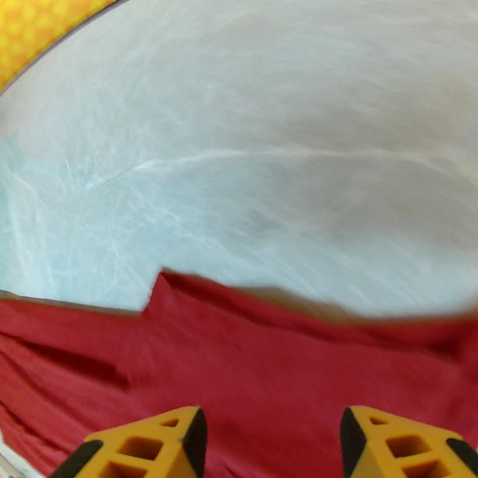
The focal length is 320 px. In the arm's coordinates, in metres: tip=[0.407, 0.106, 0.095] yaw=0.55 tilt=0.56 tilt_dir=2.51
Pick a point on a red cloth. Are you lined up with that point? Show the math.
Red cloth: at (274, 377)
Where the gripper would land: (304, 346)
Error right in the picture ~ -0.018 m
Error up in the picture ~ -0.022 m
Picture right, in the arm's axes = (cos(yaw), sin(yaw)) = (cos(0.55), sin(0.55)) = (0.853, 0.523)
Picture up, in the arm's axes = (-sin(yaw), cos(yaw)) = (-0.523, 0.853)
Move = error right * picture right + error up * picture up = -0.018 * (0.853, 0.523) + (-0.022) * (-0.523, 0.853) = (-0.004, -0.028) m
Goal = tip + move = (0.407, 0.106) + (-0.004, -0.028) = (0.403, 0.078) m
Length of the move = sqrt((-0.004)**2 + (-0.028)**2) = 0.028 m
Lined up (within 0.02 m)? 0.028 >= 0.02, so no
